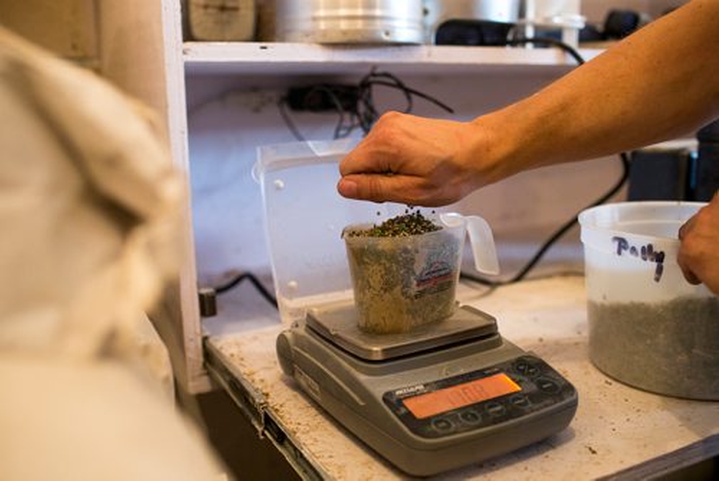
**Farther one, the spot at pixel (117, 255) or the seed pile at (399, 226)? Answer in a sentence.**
As for the spot at pixel (117, 255) and the seed pile at (399, 226), the farther away is the seed pile at (399, 226).

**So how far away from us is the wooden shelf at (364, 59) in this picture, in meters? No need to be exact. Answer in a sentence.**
The wooden shelf at (364, 59) appears at a camera distance of 1.06 m.

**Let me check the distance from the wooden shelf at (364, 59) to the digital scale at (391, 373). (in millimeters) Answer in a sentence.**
The real-world distance between the wooden shelf at (364, 59) and the digital scale at (391, 373) is approximately 367 mm.

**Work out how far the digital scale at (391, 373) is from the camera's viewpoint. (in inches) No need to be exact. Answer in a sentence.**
From where the picture was taken, the digital scale at (391, 373) is about 34 in away.

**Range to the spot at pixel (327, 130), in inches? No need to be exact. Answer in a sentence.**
Along the camera's viewing axis, the spot at pixel (327, 130) is 53 in out.

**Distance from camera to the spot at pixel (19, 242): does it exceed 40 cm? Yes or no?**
yes

